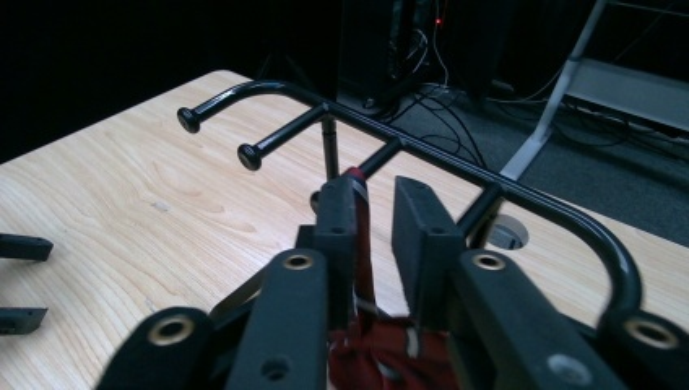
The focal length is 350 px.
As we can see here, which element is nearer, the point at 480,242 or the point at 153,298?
the point at 480,242

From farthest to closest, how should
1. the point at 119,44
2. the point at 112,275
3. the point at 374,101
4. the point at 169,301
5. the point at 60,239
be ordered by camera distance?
the point at 374,101
the point at 119,44
the point at 60,239
the point at 112,275
the point at 169,301

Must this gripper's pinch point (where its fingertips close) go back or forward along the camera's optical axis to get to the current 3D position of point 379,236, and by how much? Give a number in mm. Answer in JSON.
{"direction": "forward", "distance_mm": 248}

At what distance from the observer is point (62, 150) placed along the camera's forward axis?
47.0 centimetres

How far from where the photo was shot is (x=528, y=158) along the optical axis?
57.27 inches

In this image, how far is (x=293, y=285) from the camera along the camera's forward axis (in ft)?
0.212

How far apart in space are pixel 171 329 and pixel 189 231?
0.335m

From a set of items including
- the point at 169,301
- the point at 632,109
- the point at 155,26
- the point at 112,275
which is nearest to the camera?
the point at 169,301

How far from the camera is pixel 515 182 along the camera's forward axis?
0.131 m

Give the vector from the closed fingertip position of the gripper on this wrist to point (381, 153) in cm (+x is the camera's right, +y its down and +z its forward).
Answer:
(0.7, -2.4, 3.4)

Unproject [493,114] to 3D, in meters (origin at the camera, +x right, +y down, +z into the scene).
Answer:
(0.739, -0.396, 1.743)

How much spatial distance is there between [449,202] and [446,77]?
1.643m

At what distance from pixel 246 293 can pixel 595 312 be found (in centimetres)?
29.3

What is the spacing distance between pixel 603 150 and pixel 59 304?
6.122 ft

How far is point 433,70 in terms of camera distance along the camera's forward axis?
1852 millimetres

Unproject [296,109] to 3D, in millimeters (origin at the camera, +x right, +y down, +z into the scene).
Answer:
(-72, -130, 541)

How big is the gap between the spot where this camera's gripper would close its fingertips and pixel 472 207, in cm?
3.8

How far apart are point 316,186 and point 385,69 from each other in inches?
50.92

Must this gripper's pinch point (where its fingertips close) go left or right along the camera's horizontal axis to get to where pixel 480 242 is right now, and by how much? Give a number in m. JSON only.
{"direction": "right", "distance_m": 0.049}

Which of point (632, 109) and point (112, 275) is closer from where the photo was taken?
point (112, 275)

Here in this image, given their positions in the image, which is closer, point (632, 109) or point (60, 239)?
point (60, 239)

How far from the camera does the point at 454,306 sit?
75 millimetres

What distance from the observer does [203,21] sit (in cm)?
112.6

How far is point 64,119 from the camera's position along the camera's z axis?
0.859m

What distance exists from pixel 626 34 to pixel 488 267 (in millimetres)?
1768

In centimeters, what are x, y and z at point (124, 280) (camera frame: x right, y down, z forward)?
(-20.3, 7.9, 32.5)

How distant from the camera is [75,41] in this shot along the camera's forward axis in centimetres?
83.1
